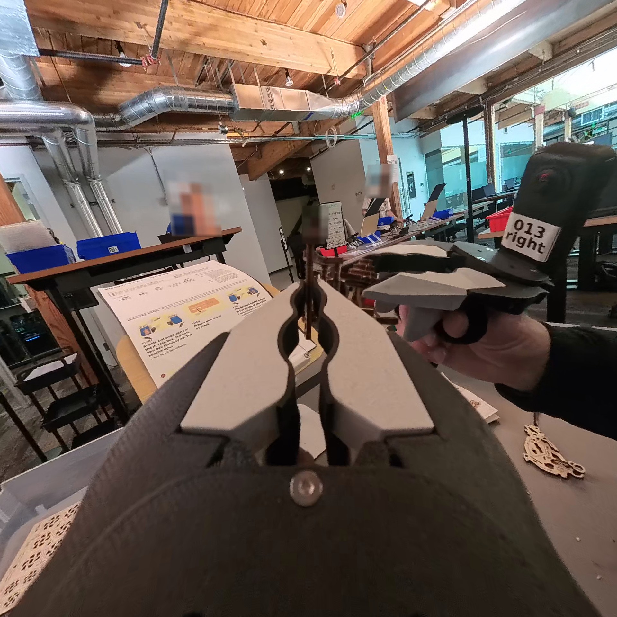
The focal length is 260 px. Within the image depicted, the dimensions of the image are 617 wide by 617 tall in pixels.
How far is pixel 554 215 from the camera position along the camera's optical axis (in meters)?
0.186

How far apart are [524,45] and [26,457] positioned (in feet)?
20.643

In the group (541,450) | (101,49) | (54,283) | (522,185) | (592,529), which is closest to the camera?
(522,185)

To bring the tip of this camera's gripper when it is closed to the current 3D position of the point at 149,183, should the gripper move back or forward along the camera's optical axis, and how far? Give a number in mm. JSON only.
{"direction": "forward", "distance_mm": 3843}

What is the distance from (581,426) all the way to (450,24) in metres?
4.537

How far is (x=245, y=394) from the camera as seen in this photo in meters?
0.072

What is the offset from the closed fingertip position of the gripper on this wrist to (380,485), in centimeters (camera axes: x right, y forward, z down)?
(1.4, -10.2, 4.9)

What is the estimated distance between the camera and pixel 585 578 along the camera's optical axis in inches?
10.57

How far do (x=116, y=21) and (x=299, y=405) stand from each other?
11.567 feet

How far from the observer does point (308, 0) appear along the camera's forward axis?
9.454ft

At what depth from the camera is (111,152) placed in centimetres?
369.0

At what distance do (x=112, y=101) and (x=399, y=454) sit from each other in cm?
471.7

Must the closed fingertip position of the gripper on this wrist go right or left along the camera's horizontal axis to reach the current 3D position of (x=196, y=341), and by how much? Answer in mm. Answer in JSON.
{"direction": "left", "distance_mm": 207}

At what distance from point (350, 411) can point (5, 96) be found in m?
3.698

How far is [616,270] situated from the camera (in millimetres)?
2108

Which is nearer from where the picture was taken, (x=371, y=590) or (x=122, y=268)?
(x=371, y=590)

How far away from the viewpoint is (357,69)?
153.30 inches

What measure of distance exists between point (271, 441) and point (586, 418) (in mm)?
308

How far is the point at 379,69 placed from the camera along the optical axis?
3972mm

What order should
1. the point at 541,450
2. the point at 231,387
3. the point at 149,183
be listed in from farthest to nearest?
1. the point at 149,183
2. the point at 541,450
3. the point at 231,387

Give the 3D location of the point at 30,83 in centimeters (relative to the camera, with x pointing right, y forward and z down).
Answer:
(-213.4, 198.6, -172.7)

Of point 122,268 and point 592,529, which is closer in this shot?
point 592,529

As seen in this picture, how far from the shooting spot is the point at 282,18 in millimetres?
3041

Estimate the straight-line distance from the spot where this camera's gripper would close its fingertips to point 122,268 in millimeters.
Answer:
1739

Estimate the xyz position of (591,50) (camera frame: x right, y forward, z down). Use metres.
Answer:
(4.539, 4.148, -4.132)

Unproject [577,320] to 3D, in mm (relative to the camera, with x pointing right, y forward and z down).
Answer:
(1998, 1922, 87)

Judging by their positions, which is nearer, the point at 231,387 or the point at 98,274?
the point at 231,387
